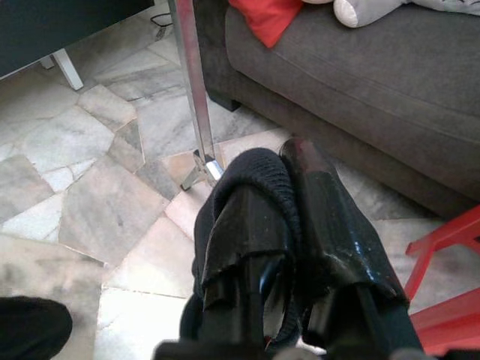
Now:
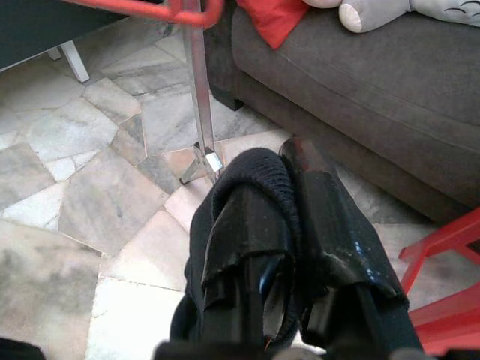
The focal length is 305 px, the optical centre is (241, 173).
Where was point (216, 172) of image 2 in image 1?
[217, 179]
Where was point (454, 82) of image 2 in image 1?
[456, 73]
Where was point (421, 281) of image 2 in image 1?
[430, 276]
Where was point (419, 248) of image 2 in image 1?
[426, 243]
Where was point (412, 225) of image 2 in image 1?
[418, 219]
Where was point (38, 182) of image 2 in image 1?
[36, 194]
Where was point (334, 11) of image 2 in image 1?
[329, 7]
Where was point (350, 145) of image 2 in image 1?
[351, 141]
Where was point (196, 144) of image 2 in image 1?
[196, 151]
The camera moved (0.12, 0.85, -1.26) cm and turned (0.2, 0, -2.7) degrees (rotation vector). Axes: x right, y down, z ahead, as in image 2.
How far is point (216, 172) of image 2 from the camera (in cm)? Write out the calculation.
Match in image 1: (217, 179)
Lens distortion: small
With the camera's turn undone = (217, 179) rotated by (-0.2, 0, 2.7) degrees = (217, 179)
Disparity in y = 179 - 172 = 7 px, too small to triangulate
Estimated depth ≈ 54.9 cm
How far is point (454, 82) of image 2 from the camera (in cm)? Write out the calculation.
Match in image 1: (456, 73)
Lens distortion: small
With the camera's turn undone = (456, 73) rotated by (-0.2, 0, 2.7) degrees = (460, 84)
Disparity in x = 460 - 454 = 6 px, too small to triangulate
Estimated depth ≈ 55.3 cm
